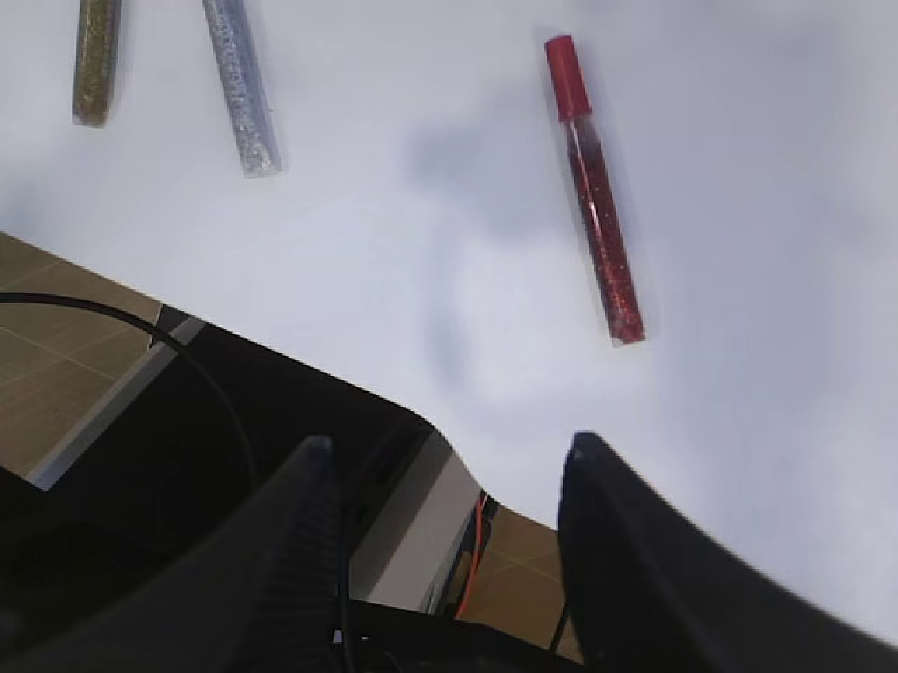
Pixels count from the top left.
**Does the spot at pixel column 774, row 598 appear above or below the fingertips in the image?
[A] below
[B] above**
[A] below

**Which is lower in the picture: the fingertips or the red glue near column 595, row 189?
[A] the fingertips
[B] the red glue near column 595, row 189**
[A] the fingertips

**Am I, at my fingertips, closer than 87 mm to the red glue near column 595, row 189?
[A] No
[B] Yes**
[A] No

